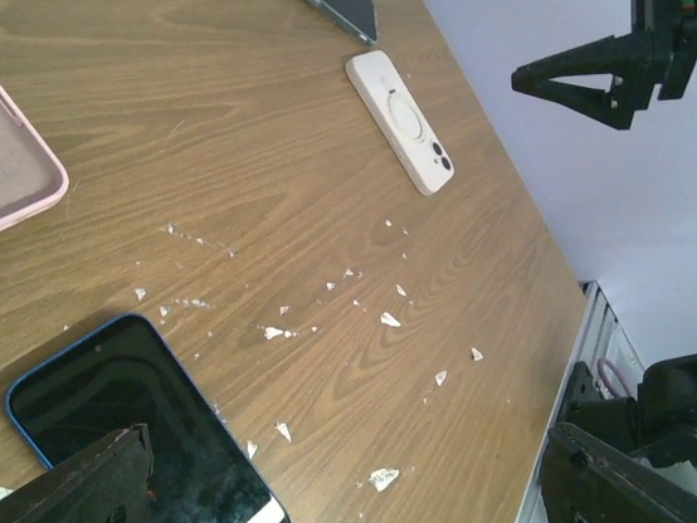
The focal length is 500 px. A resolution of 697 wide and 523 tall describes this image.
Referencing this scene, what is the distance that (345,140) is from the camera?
43.3 cm

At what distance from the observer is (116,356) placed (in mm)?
224

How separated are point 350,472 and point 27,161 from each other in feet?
0.818

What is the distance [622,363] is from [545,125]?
0.366m

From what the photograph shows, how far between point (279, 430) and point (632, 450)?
379 mm

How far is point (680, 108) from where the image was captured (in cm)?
62.6

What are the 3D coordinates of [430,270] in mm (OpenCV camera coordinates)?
(75, 9, 454)

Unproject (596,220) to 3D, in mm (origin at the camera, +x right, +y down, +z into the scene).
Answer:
(366, -60, 732)

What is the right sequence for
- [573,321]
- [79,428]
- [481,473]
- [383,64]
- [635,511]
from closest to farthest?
[635,511], [79,428], [481,473], [383,64], [573,321]

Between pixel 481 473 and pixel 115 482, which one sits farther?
pixel 481 473

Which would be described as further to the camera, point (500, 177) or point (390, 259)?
point (500, 177)

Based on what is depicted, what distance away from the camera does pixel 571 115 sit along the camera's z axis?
2.261 ft

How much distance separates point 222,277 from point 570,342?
1.644 feet

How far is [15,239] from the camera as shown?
220 mm

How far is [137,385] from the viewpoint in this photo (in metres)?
0.226

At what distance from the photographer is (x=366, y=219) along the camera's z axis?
41.4cm

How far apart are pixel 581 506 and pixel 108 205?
9.95 inches

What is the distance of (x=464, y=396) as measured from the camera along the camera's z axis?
42.4 centimetres

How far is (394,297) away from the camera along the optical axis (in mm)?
402

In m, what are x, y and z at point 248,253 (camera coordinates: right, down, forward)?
(-0.063, -0.005, 0.313)

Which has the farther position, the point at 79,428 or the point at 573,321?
the point at 573,321

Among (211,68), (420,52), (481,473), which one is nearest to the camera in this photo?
(211,68)

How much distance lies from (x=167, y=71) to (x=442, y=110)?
36.3 centimetres
